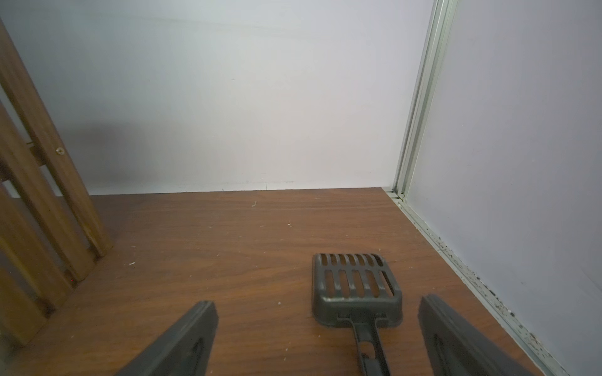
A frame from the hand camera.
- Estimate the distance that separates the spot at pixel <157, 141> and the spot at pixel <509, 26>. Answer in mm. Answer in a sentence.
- A string stretched from the spot at pixel <157, 141> to the spot at pixel <509, 26> would measure 611 mm.
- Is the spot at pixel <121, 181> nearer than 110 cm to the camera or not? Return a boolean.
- True
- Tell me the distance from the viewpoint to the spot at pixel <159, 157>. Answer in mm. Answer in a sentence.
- Relative to the camera, the spot at pixel <159, 157> sits at a depth of 436 mm.
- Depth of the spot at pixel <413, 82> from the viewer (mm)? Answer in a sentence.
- The spot at pixel <413, 82> lies at roughly 465 mm from the camera.
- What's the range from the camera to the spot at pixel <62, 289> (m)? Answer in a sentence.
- The camera is separated from the spot at pixel <62, 289> by 0.239 m.
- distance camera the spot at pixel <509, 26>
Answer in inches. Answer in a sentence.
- From the viewpoint of this photo, the spot at pixel <509, 26> is 11.5 in away.
